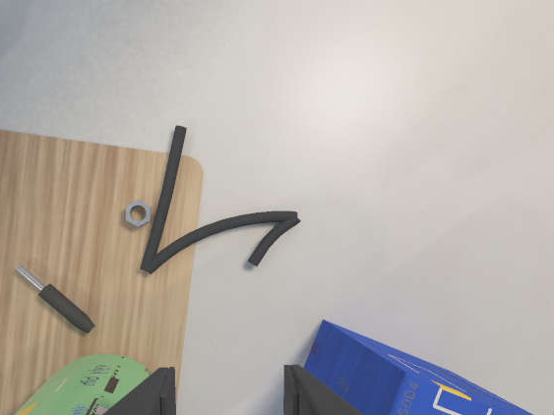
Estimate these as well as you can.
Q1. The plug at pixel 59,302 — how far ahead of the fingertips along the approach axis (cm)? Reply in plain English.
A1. 8.8 centimeters or so.

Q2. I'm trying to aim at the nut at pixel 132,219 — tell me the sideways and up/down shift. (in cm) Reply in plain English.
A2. Jog 5.2 centimeters left and 4.6 centimeters up.

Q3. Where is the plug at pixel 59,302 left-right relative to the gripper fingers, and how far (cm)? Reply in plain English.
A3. About 8.9 centimeters left, I think.

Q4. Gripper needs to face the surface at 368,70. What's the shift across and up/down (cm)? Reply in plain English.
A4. Needs 8.4 centimeters right and 13.3 centimeters up to point at the surface at 368,70.

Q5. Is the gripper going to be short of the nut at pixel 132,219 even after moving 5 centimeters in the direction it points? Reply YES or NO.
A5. YES

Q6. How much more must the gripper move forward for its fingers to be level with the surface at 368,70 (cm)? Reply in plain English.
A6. Roughly 12.9 centimeters.

